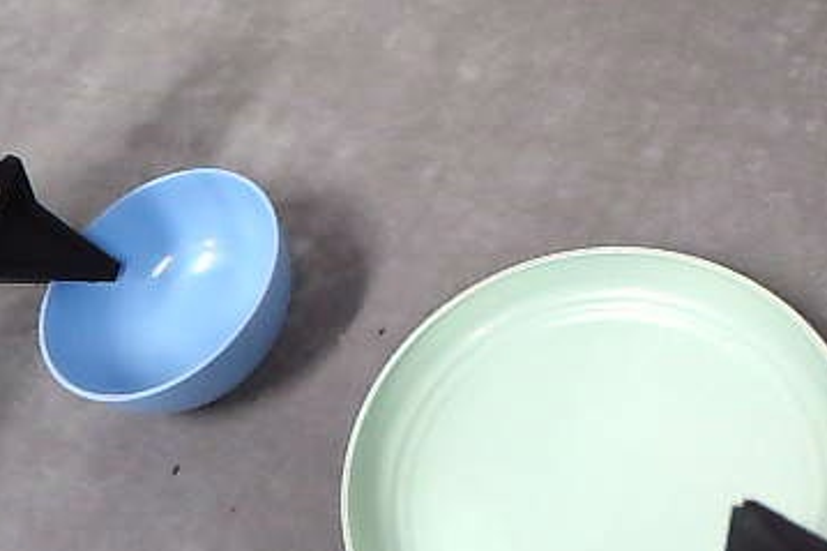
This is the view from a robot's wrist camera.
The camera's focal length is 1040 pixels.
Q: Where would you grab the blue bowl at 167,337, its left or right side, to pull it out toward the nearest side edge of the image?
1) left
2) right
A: 1
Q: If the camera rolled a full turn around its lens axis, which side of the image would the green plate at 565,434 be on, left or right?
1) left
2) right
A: 2
